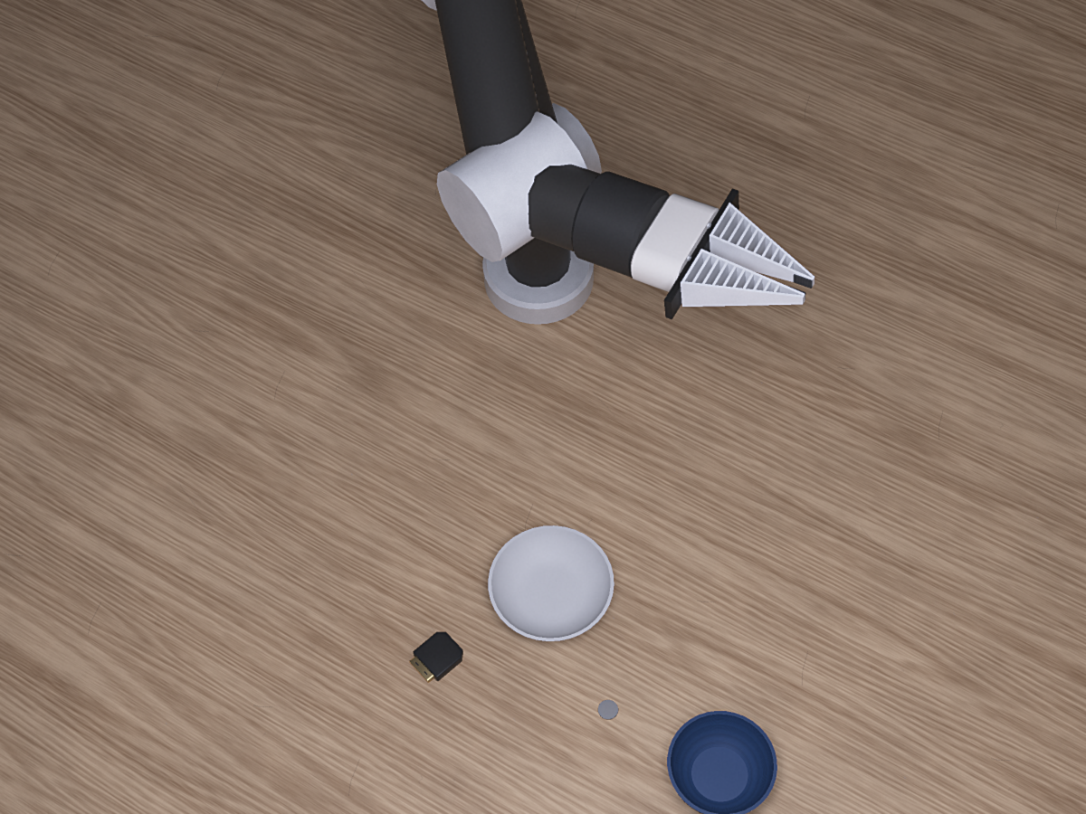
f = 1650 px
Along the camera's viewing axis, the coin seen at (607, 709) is five feet out.
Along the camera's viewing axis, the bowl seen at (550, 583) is five feet out.
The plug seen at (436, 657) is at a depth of five feet.
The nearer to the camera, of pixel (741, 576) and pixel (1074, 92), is pixel (741, 576).
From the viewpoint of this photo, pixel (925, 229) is six feet away.
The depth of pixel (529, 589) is five feet.
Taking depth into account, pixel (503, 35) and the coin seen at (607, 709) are two feet apart.
